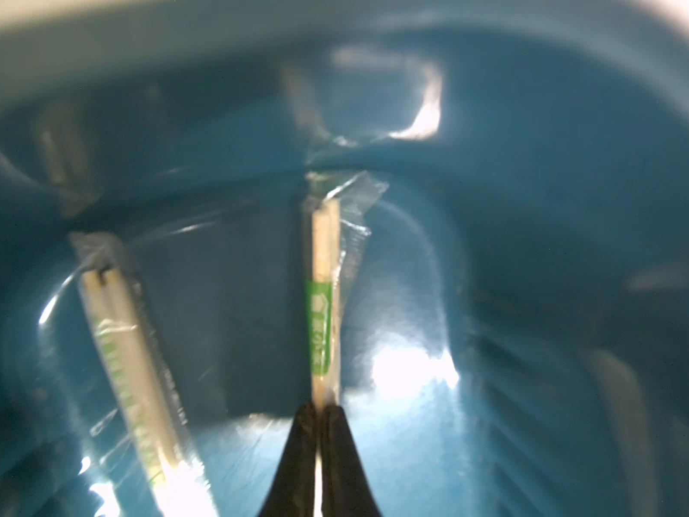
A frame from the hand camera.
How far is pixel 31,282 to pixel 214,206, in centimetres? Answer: 5.1
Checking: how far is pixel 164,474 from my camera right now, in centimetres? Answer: 8.9
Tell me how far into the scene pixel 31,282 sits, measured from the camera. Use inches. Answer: 2.8
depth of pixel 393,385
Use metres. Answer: 0.102
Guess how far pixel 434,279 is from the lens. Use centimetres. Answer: 9.4
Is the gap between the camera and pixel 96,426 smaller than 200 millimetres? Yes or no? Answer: Yes.
